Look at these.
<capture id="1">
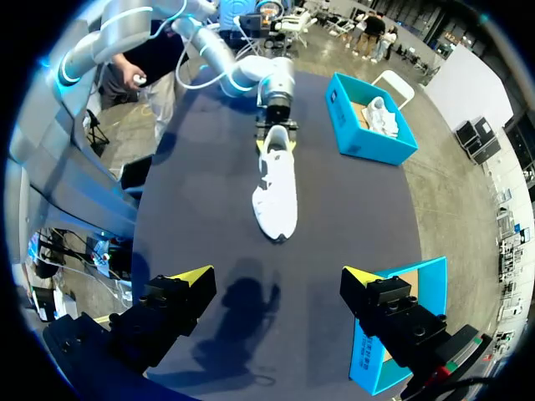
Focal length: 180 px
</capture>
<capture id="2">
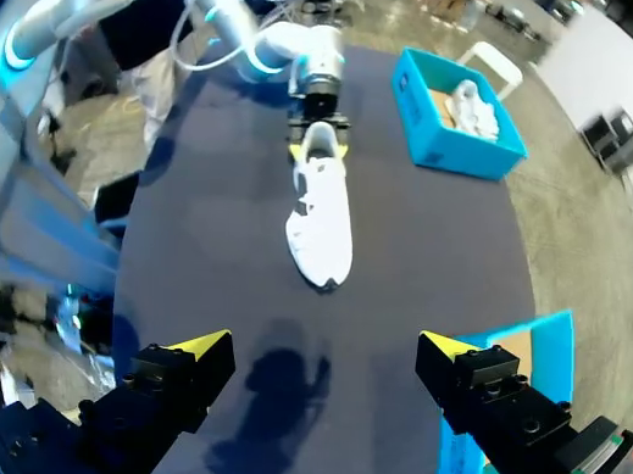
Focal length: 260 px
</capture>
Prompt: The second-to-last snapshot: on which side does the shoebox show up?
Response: Right

